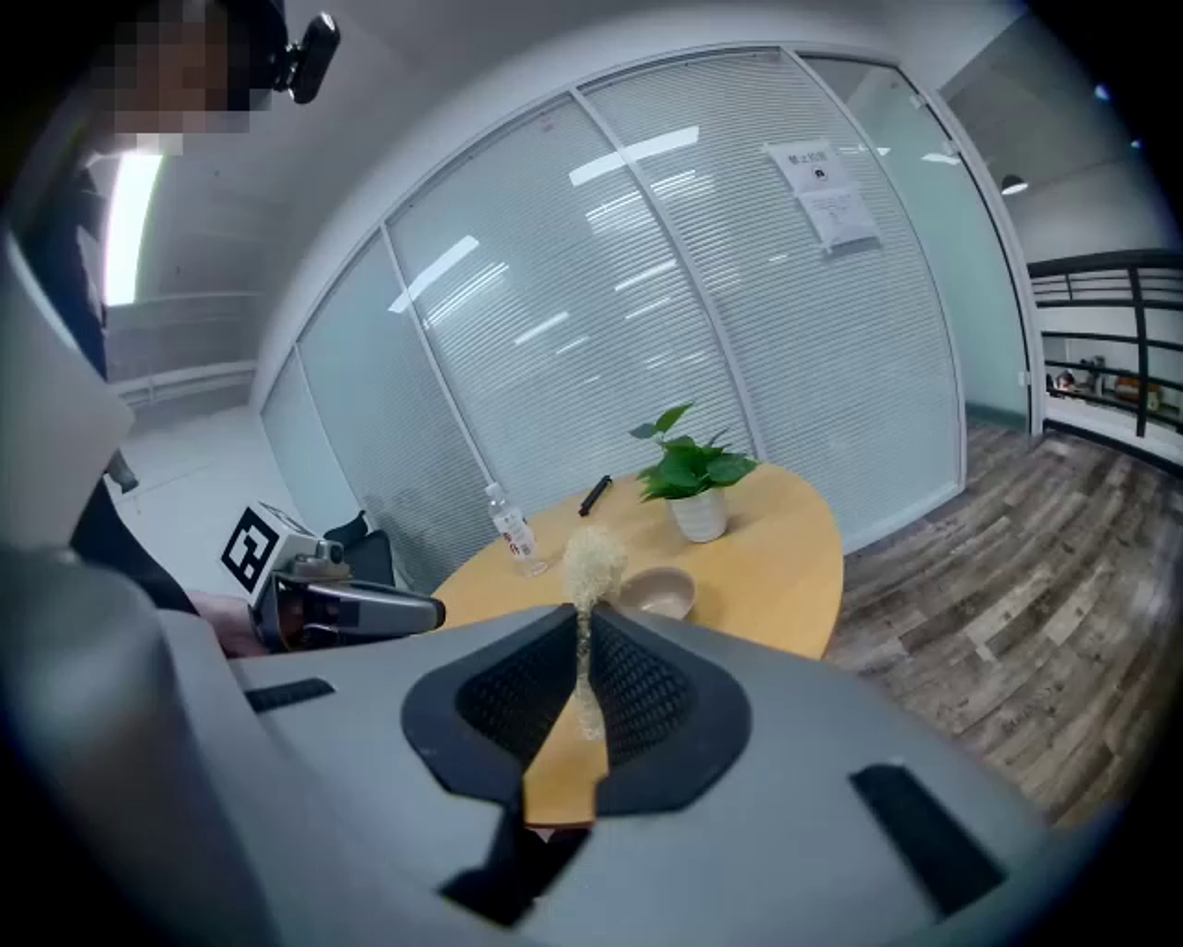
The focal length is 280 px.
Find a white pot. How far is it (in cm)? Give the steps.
Position in the image: (699, 515)
Edges: (678, 523), (725, 511)
Apparent span = √((725 - 678)² + (523 - 511)²) = 49 px
Actual span ≈ 8.0 cm
Depth = focal length × actual span / apparent span = 280 × 8.0 / 49 = 45.7 cm
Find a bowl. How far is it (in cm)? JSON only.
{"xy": [662, 590], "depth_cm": 36.5}
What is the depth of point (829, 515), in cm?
35.3
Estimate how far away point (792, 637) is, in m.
0.228
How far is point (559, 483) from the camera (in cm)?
119.1
